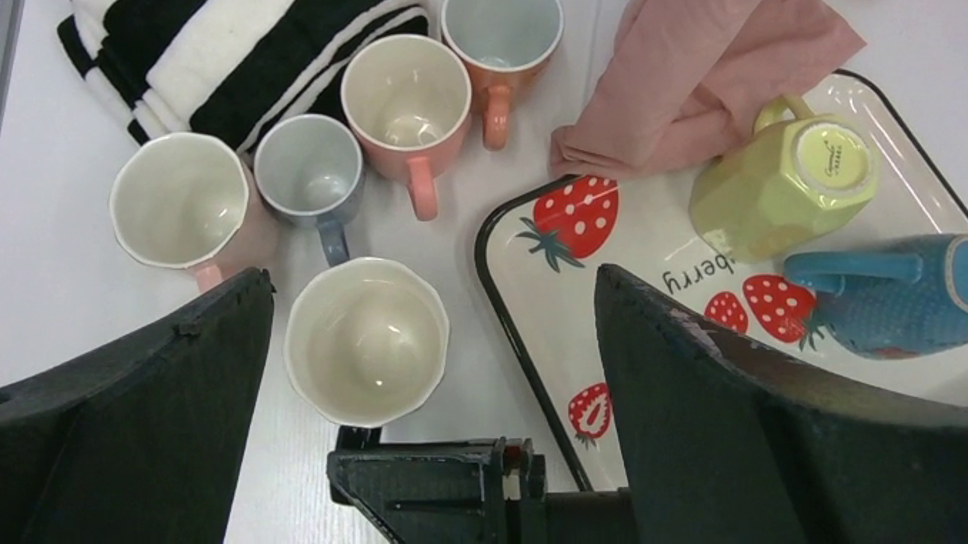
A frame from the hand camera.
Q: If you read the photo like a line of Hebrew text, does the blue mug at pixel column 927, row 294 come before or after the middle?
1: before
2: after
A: 1
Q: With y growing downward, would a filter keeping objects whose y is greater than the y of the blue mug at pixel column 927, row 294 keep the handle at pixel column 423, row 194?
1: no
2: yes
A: 1
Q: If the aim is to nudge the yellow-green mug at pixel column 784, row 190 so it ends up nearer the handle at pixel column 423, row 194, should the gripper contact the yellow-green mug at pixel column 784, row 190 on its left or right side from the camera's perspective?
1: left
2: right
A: 2
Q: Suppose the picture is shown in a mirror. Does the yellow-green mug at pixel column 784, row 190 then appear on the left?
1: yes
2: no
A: 1
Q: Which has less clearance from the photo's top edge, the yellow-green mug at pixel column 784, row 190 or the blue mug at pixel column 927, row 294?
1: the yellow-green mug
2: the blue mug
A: 1
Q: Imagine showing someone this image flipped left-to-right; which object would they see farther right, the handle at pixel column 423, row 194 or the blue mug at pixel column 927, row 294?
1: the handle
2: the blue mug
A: 1
